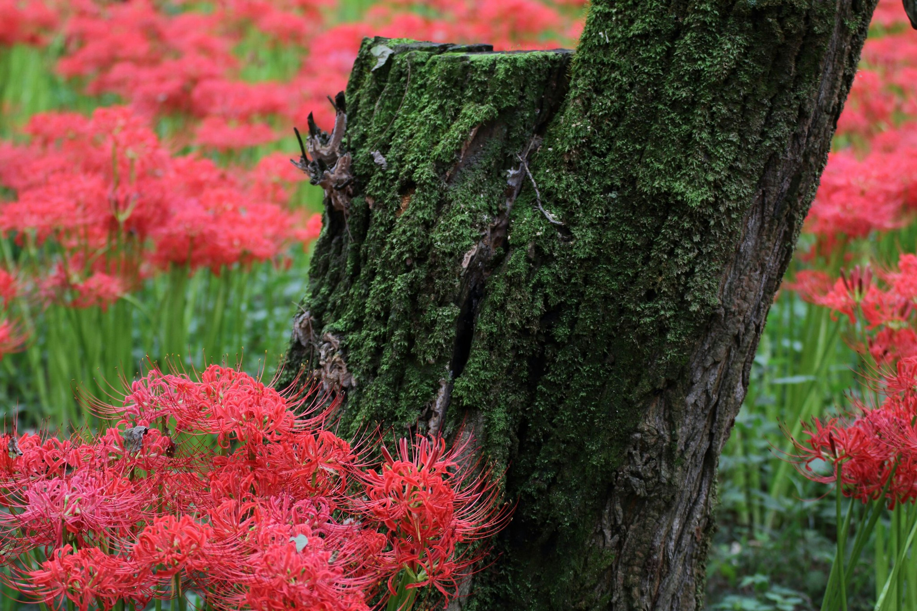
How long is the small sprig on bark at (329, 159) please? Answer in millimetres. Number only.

130

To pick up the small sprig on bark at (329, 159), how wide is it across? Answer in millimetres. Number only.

63

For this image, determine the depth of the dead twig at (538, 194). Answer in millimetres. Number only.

1004

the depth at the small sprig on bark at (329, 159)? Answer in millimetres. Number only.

1069

